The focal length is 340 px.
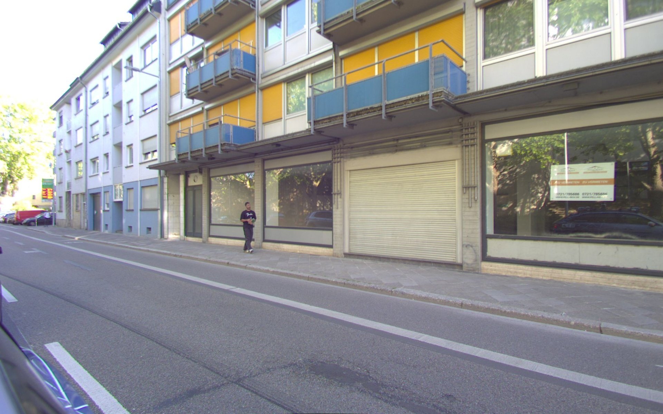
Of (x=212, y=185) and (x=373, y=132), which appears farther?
(x=212, y=185)

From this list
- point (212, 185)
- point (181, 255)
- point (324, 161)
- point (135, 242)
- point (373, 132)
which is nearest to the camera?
point (373, 132)

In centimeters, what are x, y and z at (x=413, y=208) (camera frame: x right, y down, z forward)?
(228, 6, 898)

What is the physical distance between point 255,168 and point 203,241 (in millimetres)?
4911

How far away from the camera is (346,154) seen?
10428 millimetres

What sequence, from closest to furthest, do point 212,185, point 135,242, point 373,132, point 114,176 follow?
point 373,132
point 212,185
point 135,242
point 114,176

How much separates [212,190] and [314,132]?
8.35m

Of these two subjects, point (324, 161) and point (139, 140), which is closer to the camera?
point (324, 161)

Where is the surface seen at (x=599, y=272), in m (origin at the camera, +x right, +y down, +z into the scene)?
(5.10, 1.20, 6.42)

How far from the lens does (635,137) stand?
7.54 metres

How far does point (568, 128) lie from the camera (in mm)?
6788

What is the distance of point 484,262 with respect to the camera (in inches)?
305

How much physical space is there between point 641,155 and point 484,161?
6.03 metres

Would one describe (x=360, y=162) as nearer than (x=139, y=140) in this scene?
Yes

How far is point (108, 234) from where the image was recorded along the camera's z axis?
2503 cm

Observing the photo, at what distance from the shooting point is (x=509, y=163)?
12111 millimetres

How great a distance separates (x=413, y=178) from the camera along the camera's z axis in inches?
355

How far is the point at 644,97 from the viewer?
19.8 feet

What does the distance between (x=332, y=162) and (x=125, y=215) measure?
18.0 metres

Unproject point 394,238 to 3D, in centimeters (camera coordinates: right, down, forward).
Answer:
(186, 87, 934)

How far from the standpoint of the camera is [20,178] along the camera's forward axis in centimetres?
7301

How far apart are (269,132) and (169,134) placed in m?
8.50

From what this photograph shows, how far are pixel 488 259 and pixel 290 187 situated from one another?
13302mm
